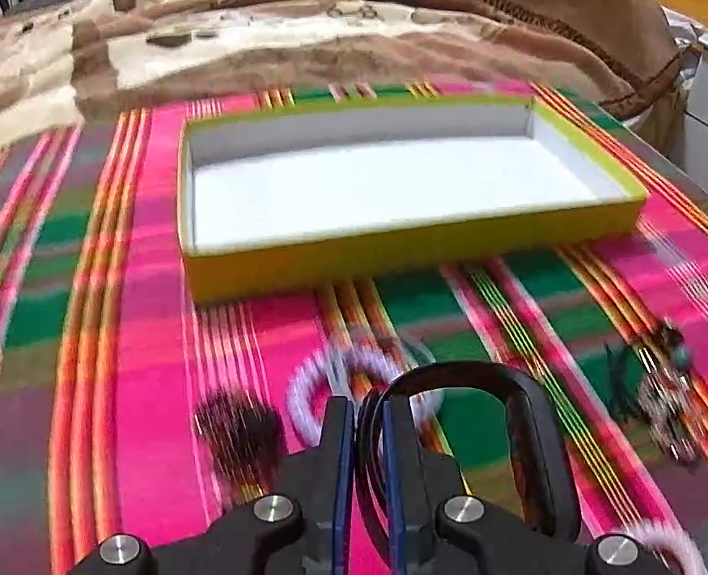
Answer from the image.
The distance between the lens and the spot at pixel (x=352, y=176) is 326mm.
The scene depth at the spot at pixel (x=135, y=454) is 176mm.
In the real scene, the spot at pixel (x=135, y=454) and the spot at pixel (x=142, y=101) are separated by 521mm, point to point.
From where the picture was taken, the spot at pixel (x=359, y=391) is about 202mm away.
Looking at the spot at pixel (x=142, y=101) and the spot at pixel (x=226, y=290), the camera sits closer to the spot at pixel (x=226, y=290).
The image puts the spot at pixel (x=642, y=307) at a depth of 247mm.
